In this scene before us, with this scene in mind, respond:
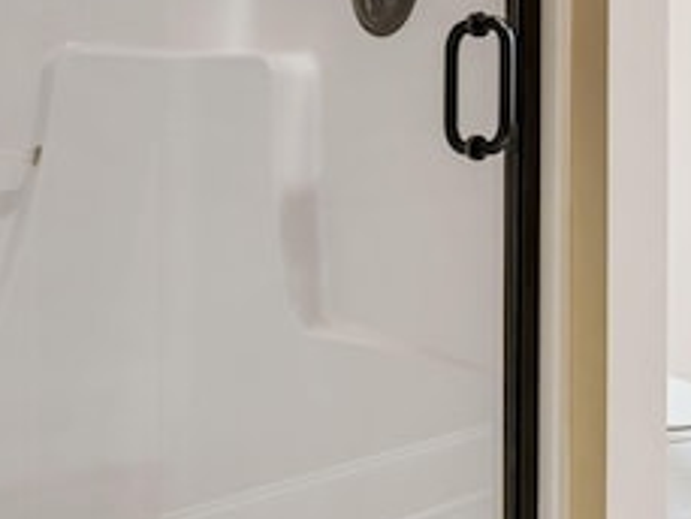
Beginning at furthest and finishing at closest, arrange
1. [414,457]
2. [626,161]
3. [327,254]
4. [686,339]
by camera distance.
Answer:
[686,339] → [327,254] → [414,457] → [626,161]

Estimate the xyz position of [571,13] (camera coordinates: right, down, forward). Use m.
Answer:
(0.29, -0.31, 1.08)

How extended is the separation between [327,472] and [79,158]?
0.72 metres

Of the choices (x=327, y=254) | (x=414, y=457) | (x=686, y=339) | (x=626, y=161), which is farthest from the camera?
(x=686, y=339)

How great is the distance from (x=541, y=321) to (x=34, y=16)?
103 cm

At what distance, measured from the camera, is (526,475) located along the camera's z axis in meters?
1.17

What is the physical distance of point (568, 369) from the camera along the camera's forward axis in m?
1.15

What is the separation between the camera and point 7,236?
67.3 inches

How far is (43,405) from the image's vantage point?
1.76m

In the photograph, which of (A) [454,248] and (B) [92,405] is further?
(B) [92,405]

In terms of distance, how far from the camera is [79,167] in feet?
5.68

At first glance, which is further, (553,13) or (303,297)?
(303,297)

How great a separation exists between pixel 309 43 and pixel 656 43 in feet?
2.06

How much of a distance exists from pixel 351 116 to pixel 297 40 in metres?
0.21

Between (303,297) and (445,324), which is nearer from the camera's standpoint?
(445,324)

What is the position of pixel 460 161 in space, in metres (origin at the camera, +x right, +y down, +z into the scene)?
(0.16, -0.13, 1.18)

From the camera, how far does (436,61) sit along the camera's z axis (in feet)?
3.97

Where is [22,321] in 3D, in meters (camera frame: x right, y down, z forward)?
(-0.52, 0.09, 1.74)

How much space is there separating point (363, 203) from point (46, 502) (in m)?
0.78

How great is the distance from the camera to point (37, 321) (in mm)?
1750

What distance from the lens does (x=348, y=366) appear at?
4.80 feet

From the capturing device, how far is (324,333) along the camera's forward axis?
1533 mm

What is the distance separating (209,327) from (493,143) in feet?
2.72
